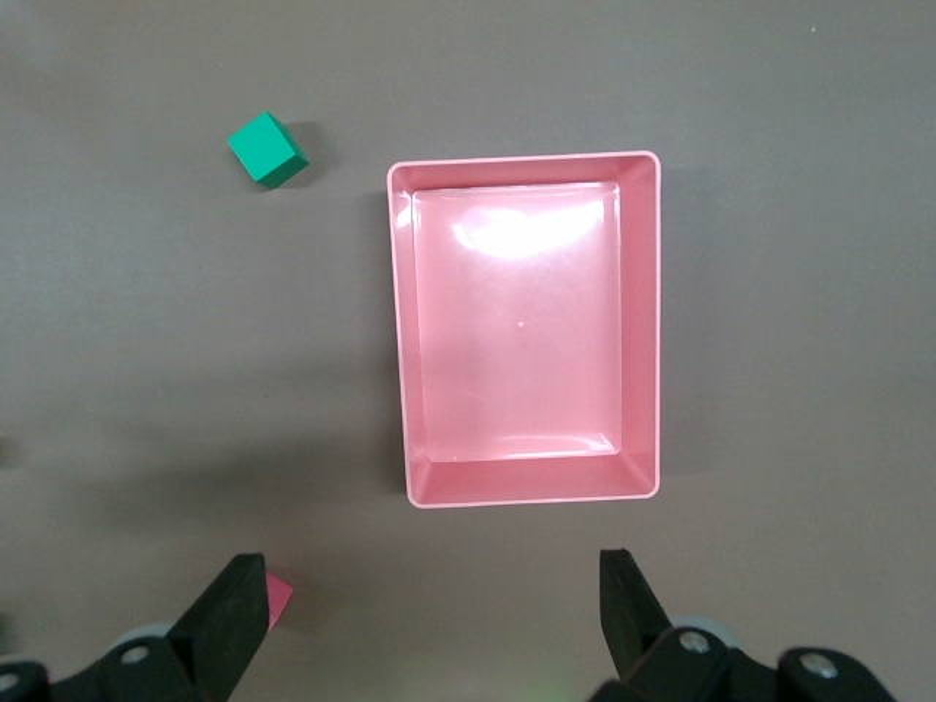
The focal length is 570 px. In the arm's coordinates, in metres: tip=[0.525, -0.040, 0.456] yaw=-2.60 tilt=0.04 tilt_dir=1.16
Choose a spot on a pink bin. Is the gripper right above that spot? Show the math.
Pink bin: at (644, 316)
Going straight down, the gripper lands at: (470, 349)
Offset right in the image ≈ 0.173 m
Offset up in the image ≈ 0.039 m
Image right, in the arm's axes = (cos(yaw), sin(yaw)) = (cos(-2.60), sin(-2.60)) = (-0.857, -0.516)
Image up, in the arm's axes = (-sin(yaw), cos(yaw)) = (0.516, -0.857)
Move = offset right × image right + offset up × image up = 0.173 × (-0.857, -0.516) + 0.039 × (0.516, -0.857) = (-0.128, -0.123) m
New position = tip + move = (0.525, -0.040) + (-0.128, -0.123) = (0.397, -0.163) m
Length of the move = √((-0.128)² + (-0.123)²) = 0.178 m
Lined up (within 0.02 m)? 0.178 ≥ 0.02, so no
